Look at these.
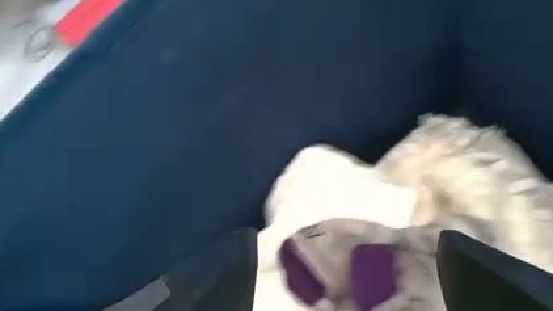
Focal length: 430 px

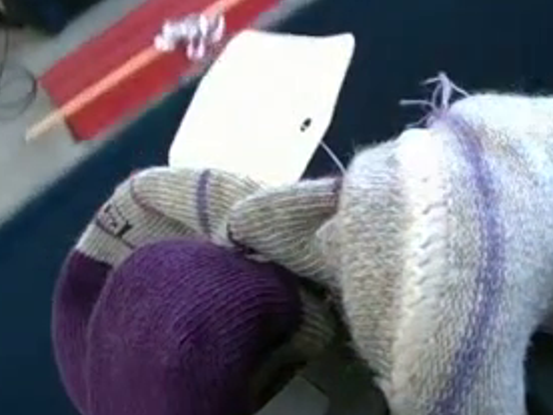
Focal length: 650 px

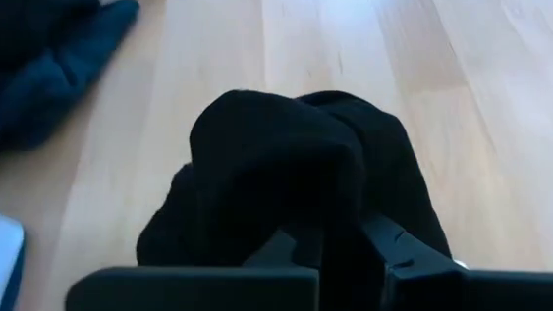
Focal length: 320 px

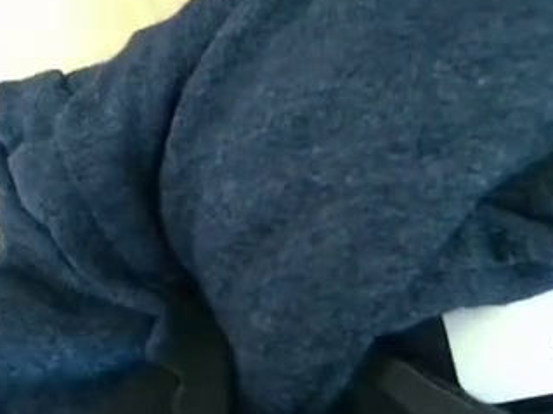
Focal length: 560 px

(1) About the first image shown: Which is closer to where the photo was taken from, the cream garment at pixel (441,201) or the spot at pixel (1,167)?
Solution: The spot at pixel (1,167)
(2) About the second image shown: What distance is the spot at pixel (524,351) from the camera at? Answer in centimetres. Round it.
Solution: Approx. 7 cm
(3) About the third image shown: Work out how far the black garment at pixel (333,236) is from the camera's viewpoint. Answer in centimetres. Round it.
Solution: Approx. 9 cm
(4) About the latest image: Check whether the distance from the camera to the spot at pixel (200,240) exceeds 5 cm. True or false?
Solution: True
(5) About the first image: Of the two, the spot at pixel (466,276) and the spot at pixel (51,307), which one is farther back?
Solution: The spot at pixel (51,307)
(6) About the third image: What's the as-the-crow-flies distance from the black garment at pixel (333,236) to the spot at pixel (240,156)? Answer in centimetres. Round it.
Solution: Approx. 4 cm
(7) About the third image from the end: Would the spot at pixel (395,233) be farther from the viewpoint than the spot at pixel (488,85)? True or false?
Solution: False
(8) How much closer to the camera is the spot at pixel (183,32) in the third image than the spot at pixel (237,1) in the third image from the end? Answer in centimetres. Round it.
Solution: 187 cm
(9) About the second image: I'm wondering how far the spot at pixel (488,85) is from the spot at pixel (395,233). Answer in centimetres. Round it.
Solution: Approx. 21 cm
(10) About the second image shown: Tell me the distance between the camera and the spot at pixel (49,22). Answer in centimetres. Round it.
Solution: Approx. 244 cm
